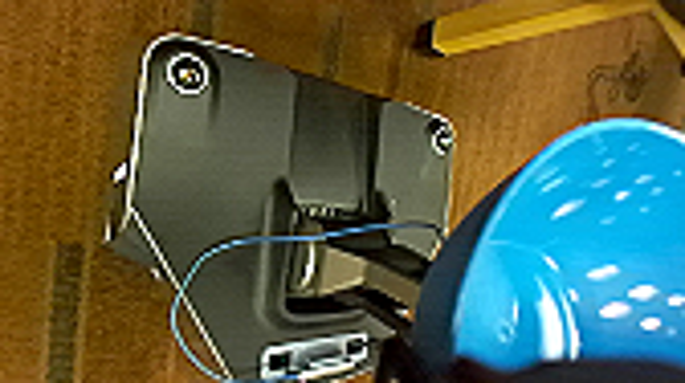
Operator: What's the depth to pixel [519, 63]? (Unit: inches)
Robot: 54.8in
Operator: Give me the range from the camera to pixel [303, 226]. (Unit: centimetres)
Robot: 55.8cm
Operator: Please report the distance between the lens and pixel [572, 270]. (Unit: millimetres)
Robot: 188mm
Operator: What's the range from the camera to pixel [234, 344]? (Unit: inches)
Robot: 22.0in
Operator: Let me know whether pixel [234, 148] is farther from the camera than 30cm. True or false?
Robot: true
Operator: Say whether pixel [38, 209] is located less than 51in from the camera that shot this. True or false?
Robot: true
